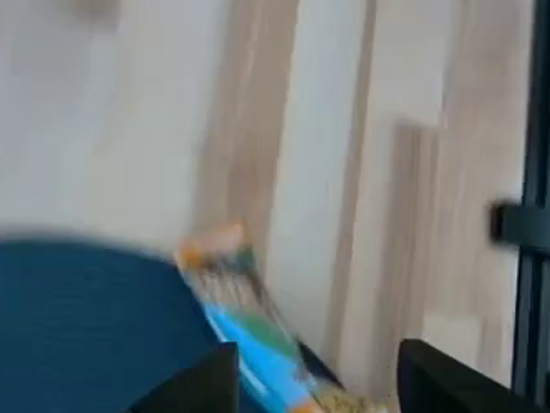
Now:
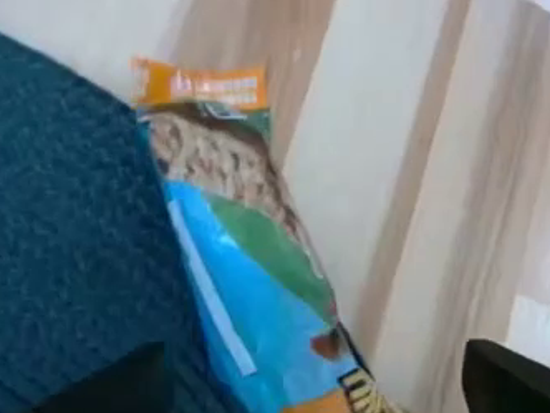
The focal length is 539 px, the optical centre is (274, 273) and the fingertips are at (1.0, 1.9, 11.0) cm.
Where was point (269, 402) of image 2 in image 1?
[278, 406]
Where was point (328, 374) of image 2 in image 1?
[304, 390]
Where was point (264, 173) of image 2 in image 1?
[253, 288]
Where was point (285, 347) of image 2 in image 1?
[280, 380]
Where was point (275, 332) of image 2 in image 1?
[274, 374]
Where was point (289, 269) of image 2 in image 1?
[274, 342]
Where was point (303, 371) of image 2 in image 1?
[291, 391]
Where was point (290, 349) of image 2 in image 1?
[283, 381]
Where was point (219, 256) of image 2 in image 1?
[238, 341]
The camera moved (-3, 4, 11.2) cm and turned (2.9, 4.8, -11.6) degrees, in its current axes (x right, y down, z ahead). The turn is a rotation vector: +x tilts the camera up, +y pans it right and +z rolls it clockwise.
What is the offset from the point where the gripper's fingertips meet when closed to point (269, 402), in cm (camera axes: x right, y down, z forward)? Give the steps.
In image 1: (278, 406)
Lens distortion: small
With the camera's turn undone = (278, 406) rotated by (-2.9, -4.8, 11.6) degrees = (203, 429)
Parallax in x = 203 - 269 = -66 px
Pixels from centre = 203 - 274 = -71 px
Depth = (focal length × move right - pixels from centre × move ahead) / parallax = (539 × (-3) - (-71) × 11.2) / (-66) = (-1617 - (-795.2)) / (-66) = -821.8 / (-66) = 12.5 cm
Right of the camera = (x - centre x) × depth / focal length = (269 - 274) × 12.5 / 539 = -0.1 cm
Down from the camera = (y - centre y) × depth / focal length = (402 - 273) × 12.5 / 539 = 3.0 cm
Offset = (right, down, depth) - fingertips = (-0.1, 3.0, 12.5) - (1.0, 1.9, 11.0) = (-1.1, 1.1, 1.5) cm
Is that point where the fingertips would close? maybe
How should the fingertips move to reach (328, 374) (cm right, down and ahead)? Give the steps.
In image 1: (304, 390)
Lens distortion: small
With the camera's turn undone = (304, 390) rotated by (-2.9, -4.8, 11.6) degrees = (232, 418)
Parallax in x = 232 - 328 = -96 px
Pixels from centre = 232 - 274 = -42 px
Depth = (focal length × move right - pixels from centre × move ahead) / parallax = (539 × (-3) - (-42) × 11.2) / (-96) = (-1617 - (-470.4)) / (-96) = -1146.6 / (-96) = 11.9 cm
Right of the camera = (x - centre x) × depth / focal length = (328 - 274) × 11.9 / 539 = 1.2 cm
Down from the camera = (y - centre y) × depth / focal length = (374 - 273) × 11.9 / 539 = 2.2 cm
Offset = (right, down, depth) - fingertips = (1.2, 2.2, 11.9) - (1.0, 1.9, 11.0) = (0.2, 0.3, 0.9) cm
Is that point where the fingertips would close? maybe
